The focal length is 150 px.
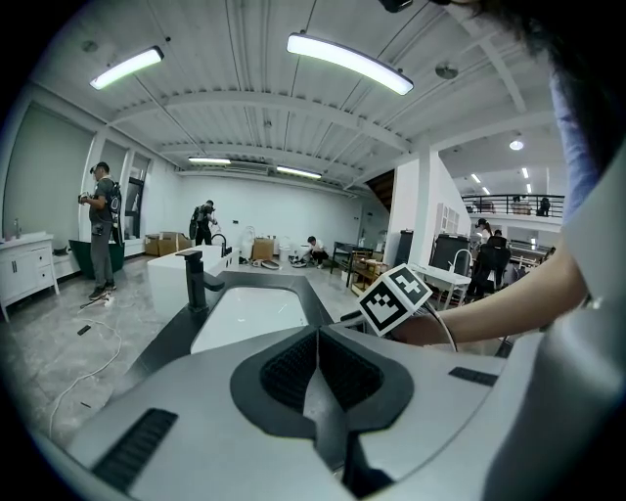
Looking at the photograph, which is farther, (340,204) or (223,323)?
(340,204)

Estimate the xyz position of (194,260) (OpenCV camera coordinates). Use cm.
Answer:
(-33.2, 2.5, 34.0)

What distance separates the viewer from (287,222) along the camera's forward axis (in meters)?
4.713

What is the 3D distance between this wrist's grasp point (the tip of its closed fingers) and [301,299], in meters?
0.507

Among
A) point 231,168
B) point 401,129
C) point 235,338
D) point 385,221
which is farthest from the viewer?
point 385,221

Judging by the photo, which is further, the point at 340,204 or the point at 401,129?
the point at 340,204

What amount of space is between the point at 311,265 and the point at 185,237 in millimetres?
3720

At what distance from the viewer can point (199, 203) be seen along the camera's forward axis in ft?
12.974

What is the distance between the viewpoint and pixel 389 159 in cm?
248.1

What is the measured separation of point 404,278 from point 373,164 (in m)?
3.663

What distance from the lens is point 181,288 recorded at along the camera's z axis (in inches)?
44.45

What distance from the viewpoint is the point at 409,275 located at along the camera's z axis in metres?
0.205

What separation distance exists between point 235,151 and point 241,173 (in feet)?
3.653

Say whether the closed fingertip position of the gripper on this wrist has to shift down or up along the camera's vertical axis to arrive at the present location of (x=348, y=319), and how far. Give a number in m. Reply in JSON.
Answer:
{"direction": "down", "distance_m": 0.092}

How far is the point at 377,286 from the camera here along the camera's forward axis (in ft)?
0.668

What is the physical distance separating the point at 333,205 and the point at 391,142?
119.55 inches

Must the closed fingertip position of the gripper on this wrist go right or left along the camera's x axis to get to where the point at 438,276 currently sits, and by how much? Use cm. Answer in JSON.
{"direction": "right", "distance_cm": 141.3}

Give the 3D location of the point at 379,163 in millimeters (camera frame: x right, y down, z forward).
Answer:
(1388, -1912, 2790)

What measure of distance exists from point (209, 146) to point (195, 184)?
5.897 feet

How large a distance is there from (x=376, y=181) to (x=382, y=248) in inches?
70.74

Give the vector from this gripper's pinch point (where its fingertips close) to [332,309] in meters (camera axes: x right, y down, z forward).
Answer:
(0.233, 0.771, 1.897)

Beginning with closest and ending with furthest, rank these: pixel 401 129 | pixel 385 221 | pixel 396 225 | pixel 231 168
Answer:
pixel 401 129 → pixel 396 225 → pixel 231 168 → pixel 385 221

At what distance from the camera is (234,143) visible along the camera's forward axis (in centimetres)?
281.6

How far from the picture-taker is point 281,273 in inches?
128.78

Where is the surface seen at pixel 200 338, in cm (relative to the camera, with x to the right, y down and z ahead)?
(-28.3, 21.3, 27.8)

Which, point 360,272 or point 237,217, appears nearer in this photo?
point 360,272

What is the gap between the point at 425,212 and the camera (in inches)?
71.23
